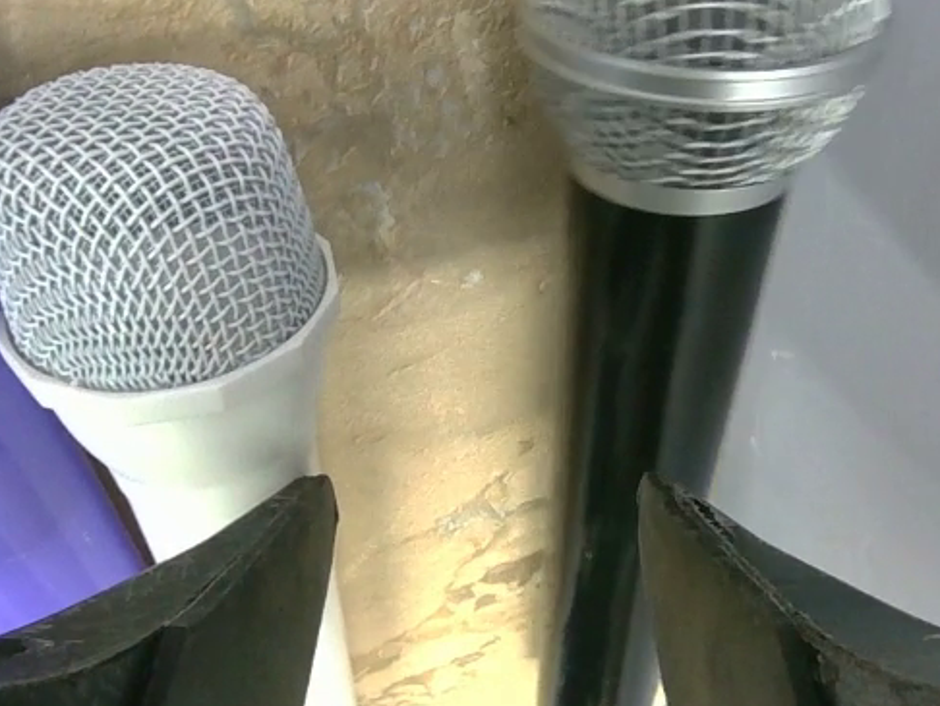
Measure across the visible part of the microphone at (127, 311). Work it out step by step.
Actual span ≈ 4.5 cm
Opposite edges: (8, 361), (316, 234)
Span in the image = √((316 − 8)² + (361 − 234)²) = 333 px
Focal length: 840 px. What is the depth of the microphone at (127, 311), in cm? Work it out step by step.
Depth = focal length × actual span / span in the image = 840 × 4.5 / 333 = 11.4 cm
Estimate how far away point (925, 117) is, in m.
0.152
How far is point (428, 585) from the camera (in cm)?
23.4
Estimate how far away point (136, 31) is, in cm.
12.8
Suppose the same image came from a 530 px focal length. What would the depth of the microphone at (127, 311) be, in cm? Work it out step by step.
Depth = focal length × actual span / span in the image = 530 × 4.5 / 333 = 7.2 cm
